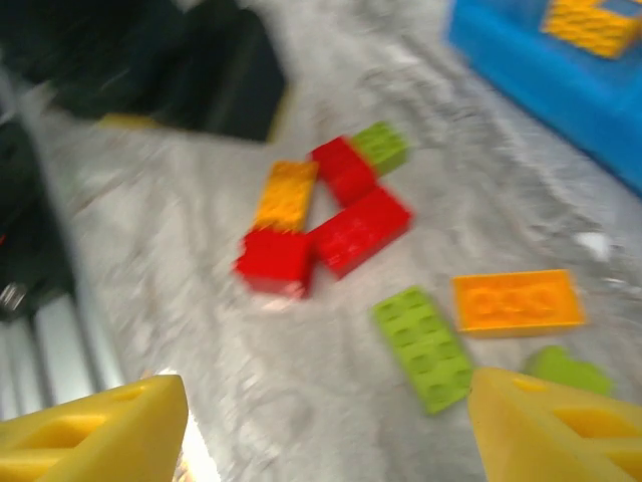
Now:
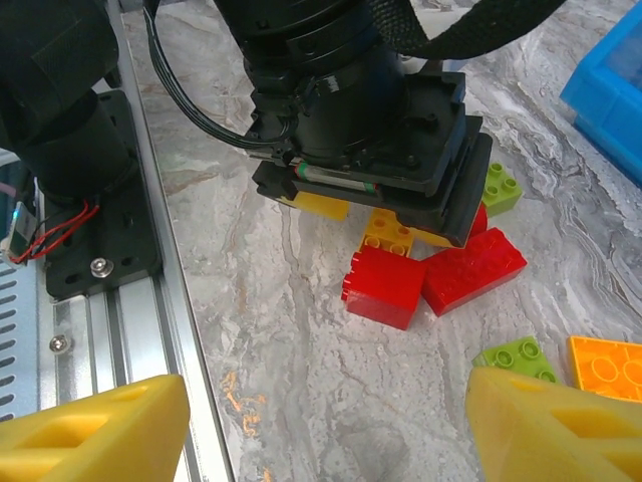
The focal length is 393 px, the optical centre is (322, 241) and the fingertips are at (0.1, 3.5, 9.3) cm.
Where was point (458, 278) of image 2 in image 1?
[349, 242]
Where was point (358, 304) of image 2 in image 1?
[257, 284]
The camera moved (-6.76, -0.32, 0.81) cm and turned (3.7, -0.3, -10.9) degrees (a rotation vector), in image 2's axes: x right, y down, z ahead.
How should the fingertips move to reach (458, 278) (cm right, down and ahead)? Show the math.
Same point in image 1: (349, 242)
Lens distortion: small
With the camera's turn undone = (349, 242) rotated by (-3.7, 0.3, 10.9) degrees = (348, 273)
Disparity in x = 348 - 458 = -110 px
Pixels from centre = 348 - 322 = 26 px
Depth = (focal length × move right - pixels from centre × move ahead) / disparity = (393 × (-6.76) - 26 × 0.81) / (-110) = (-2656.68 - 21.06) / (-110) = -2677.74 / (-110) = 24.3 cm
Right of the camera = (x - centre x) × depth / focal length = (458 - 322) × 24.3 / 393 = 8.4 cm
Down from the camera = (y - centre y) × depth / focal length = (278 - 241) × 24.3 / 393 = 2.3 cm
Offset = (right, down, depth) - fingertips = (8.4, 2.3, 24.3) - (0.1, 3.5, 9.3) = (8.3, -1.2, 15.0) cm
Between the fingers? no
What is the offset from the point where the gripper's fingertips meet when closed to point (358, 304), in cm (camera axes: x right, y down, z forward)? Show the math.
Same point in image 1: (257, 284)
Lens distortion: small
With the camera's turn undone = (257, 284) rotated by (-3.7, 0.3, 10.9) degrees = (249, 297)
Disparity in x = 249 - 358 = -109 px
Pixels from centre = 249 - 322 = -73 px
Depth = (focal length × move right - pixels from centre × move ahead) / disparity = (393 × (-6.76) - (-73) × 0.81) / (-109) = (-2656.68 - (-59.13)) / (-109) = -2597.55 / (-109) = 23.8 cm
Right of the camera = (x - centre x) × depth / focal length = (358 - 322) × 23.8 / 393 = 2.2 cm
Down from the camera = (y - centre y) × depth / focal length = (304 - 241) × 23.8 / 393 = 3.8 cm
Offset = (right, down, depth) - fingertips = (2.2, 3.8, 23.8) - (0.1, 3.5, 9.3) = (2.1, 0.3, 14.5) cm
Between the fingers? no
